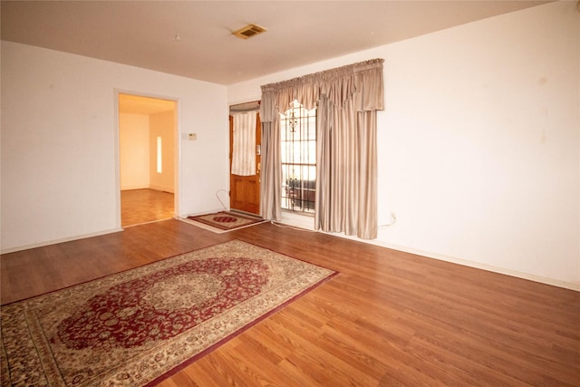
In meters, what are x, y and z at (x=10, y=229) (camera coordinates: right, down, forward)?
(-3.74, 0.48, 3.80)

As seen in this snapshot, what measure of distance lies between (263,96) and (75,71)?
9.52ft

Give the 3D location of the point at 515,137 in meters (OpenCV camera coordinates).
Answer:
(2.37, -0.59, 3.00)

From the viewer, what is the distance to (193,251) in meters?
3.82

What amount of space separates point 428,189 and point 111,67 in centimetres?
516

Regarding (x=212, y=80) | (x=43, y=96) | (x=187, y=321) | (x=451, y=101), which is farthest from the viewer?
(x=212, y=80)

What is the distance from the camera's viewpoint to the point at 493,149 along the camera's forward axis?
313cm

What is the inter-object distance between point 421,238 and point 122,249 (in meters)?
4.03

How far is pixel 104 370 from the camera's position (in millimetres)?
1709

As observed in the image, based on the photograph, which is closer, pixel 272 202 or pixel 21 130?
pixel 21 130

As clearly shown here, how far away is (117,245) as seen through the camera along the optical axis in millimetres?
4090

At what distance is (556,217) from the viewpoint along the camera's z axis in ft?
9.33

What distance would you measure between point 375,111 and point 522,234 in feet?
7.34

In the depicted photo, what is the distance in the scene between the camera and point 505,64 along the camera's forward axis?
3012 mm

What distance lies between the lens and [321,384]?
162 cm

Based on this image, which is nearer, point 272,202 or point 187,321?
point 187,321

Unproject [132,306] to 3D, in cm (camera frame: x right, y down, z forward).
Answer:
(-134, 96, 242)

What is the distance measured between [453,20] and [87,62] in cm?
506

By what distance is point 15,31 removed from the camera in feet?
11.1

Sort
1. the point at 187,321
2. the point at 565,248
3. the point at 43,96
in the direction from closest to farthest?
the point at 187,321
the point at 565,248
the point at 43,96

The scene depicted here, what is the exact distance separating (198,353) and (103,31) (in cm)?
376

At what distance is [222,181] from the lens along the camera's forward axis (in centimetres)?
644

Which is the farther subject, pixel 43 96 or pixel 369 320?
pixel 43 96
